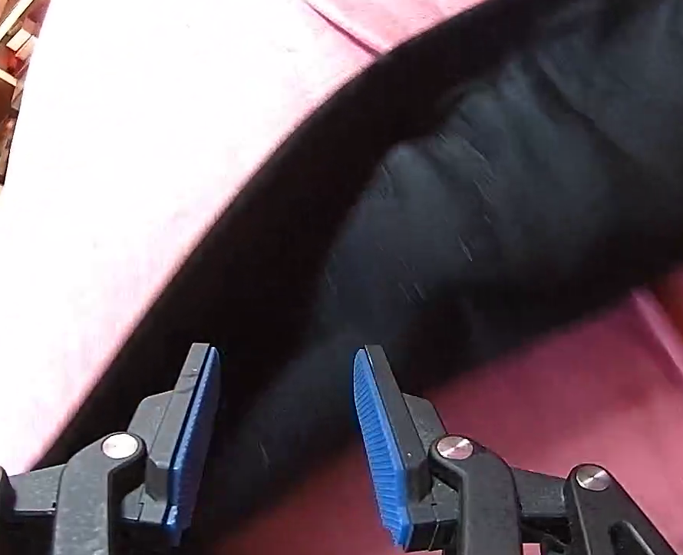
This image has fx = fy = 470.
How much distance separates the camera from pixel (100, 220)?
A: 20.3 inches
B: 29.5 inches
C: 14.0 inches
Answer:
C: 14.0 inches
How much farther away does pixel (38, 389) sit than pixel (234, 426)?
A: 21.9 inches
B: 11.7 inches
C: 3.3 inches
D: 6.2 inches
Answer:
D: 6.2 inches
the depth at pixel (64, 129)?
A: 4.4 inches
B: 2.2 inches
C: 17.9 inches
D: 8.9 inches
Answer:
C: 17.9 inches
Pixel (354, 553) and pixel (144, 57): which is further from the camera?
A: pixel (354, 553)
B: pixel (144, 57)
Answer:
B: pixel (144, 57)
